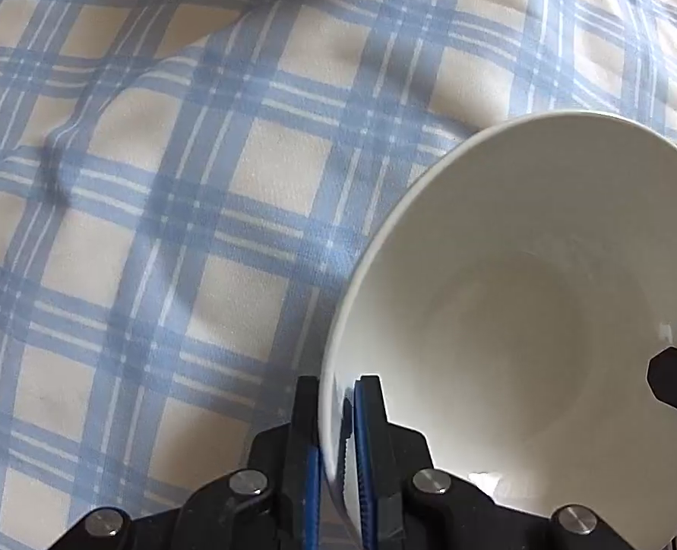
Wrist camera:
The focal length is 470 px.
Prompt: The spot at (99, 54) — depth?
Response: 16.7 centimetres

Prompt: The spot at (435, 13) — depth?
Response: 15.9 centimetres

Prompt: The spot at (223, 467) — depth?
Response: 14.3 centimetres

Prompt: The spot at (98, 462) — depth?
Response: 13.9 centimetres

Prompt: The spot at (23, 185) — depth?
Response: 15.3 centimetres

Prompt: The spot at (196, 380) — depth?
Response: 14.6 centimetres

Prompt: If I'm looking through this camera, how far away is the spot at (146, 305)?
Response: 14.7 centimetres

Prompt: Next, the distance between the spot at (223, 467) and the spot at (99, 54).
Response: 17.3 centimetres

